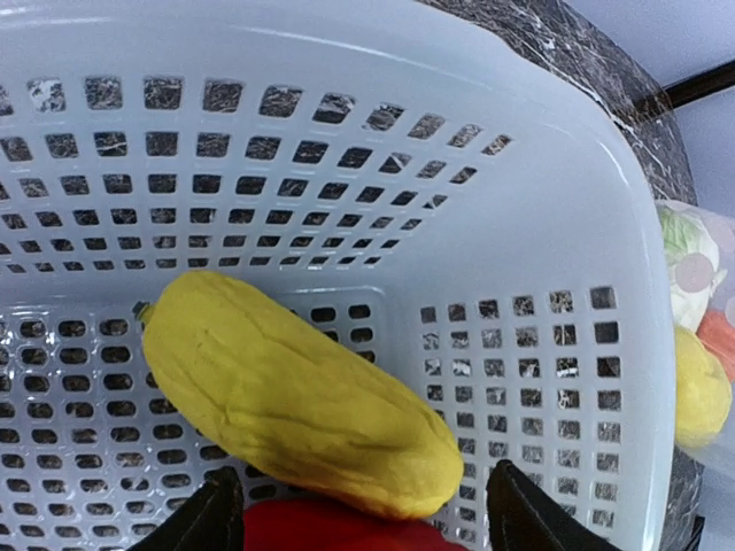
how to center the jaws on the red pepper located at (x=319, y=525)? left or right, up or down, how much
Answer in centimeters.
left by 1.4cm, then down by 2.7cm

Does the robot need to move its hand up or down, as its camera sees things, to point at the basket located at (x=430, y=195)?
up

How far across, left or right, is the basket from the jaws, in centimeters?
right by 1.8cm

